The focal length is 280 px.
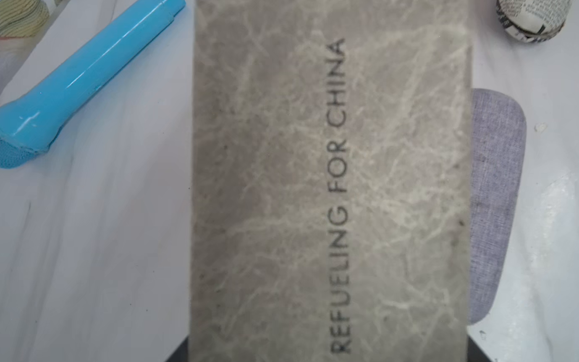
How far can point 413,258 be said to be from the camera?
0.06 metres

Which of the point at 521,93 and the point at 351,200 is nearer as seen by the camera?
the point at 351,200

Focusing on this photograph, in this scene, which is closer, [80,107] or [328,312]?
[328,312]

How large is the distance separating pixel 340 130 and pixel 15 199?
0.39 meters

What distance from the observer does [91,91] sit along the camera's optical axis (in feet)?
1.01

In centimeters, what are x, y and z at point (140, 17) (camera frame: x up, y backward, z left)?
(15.5, -29.9, 14.7)

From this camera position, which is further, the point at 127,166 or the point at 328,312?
the point at 127,166

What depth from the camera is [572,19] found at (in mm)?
210

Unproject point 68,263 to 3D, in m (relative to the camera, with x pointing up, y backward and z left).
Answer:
(-0.069, -0.294, 0.198)

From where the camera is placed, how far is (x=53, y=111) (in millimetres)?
300

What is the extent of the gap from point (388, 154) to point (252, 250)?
0.04 m

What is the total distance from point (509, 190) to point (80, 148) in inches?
15.27

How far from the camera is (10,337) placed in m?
0.29

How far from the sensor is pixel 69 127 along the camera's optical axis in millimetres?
328

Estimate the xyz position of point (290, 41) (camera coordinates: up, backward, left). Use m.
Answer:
(0.030, -0.064, -0.001)

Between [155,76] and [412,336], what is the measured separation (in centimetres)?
32.9

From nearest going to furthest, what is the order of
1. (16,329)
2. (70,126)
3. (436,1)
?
1. (436,1)
2. (16,329)
3. (70,126)

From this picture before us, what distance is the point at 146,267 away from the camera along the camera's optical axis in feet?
0.89

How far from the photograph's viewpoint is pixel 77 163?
0.32 metres

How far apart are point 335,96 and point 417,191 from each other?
2.8 centimetres

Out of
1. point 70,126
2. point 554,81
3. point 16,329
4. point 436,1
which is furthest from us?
point 70,126

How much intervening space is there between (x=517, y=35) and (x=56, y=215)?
449 mm

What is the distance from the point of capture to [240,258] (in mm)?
71
